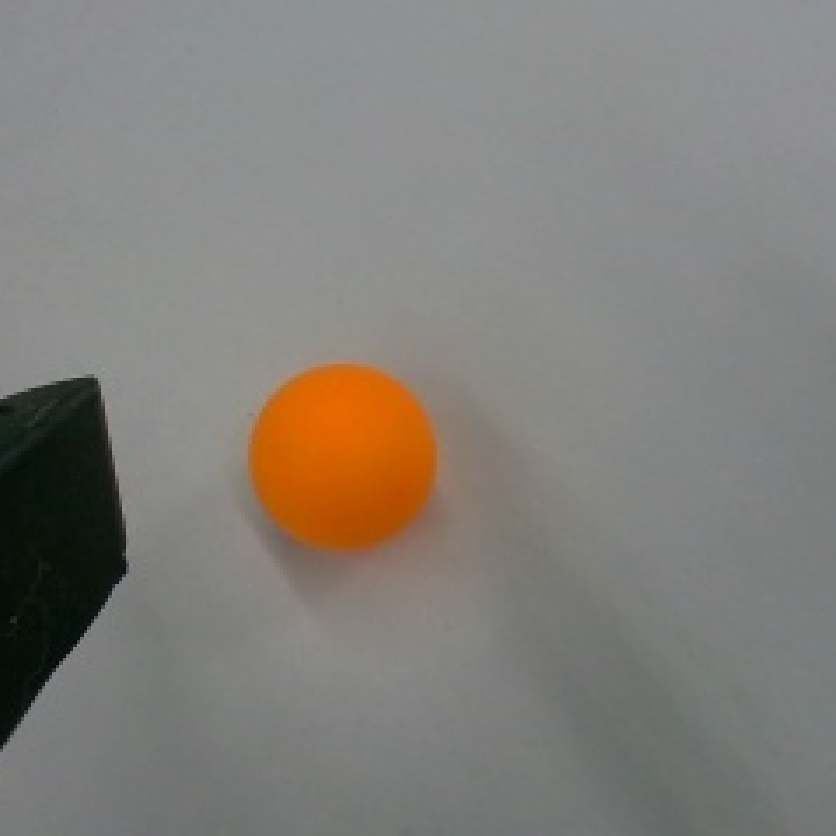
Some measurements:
teleop here, will the ball fit between the pads at 1.8 centimeters open?
Options: No | Yes
Answer: No
Tell me the distance from the viewpoint to the table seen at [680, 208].
Options: 42.5 centimeters | 21.1 centimeters | 85.9 centimeters | 10.4 centimeters
Answer: 21.1 centimeters
